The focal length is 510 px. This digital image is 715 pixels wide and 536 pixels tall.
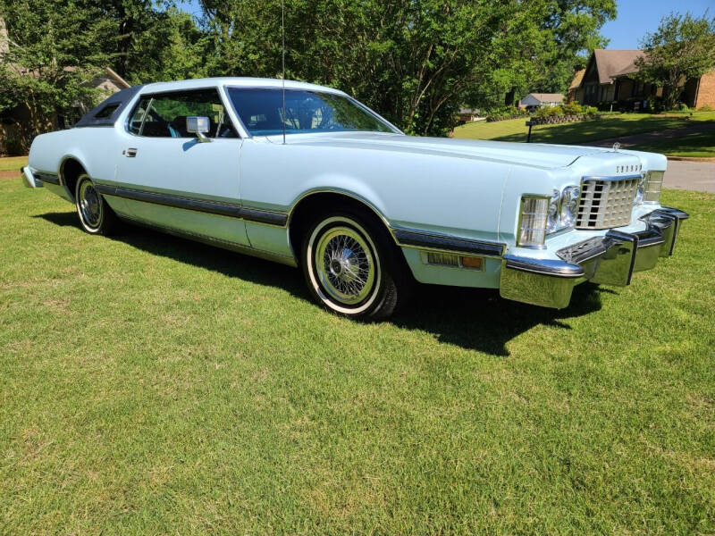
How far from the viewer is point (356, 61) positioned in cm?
1352

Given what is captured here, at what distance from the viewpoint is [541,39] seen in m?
13.4

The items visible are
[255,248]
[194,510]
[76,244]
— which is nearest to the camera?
[194,510]

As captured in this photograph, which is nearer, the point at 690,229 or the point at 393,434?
the point at 393,434

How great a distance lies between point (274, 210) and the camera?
3.53m

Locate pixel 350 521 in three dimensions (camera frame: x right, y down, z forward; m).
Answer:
(-0.02, 0.89, 1.79)

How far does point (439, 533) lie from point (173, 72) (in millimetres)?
27471

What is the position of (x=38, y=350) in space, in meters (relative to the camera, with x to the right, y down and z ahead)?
(-1.88, 0.49, 3.00)

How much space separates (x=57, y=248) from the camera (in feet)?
17.0

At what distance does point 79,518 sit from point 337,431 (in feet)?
3.35

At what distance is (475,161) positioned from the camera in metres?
2.71

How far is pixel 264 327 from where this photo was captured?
3.32m

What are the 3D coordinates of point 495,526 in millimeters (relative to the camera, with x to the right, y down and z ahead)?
(478, 895, 1755)

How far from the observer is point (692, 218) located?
6.41 metres

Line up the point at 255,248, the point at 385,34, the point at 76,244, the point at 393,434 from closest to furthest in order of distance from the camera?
the point at 393,434
the point at 255,248
the point at 76,244
the point at 385,34

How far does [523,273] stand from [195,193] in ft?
8.73

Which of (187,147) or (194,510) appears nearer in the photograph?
(194,510)

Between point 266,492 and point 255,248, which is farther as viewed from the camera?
point 255,248

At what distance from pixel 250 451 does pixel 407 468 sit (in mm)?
657

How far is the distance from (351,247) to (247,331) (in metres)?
0.87

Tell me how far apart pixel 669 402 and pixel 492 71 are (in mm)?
11471

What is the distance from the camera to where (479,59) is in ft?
40.1

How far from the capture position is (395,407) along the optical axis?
95.7 inches
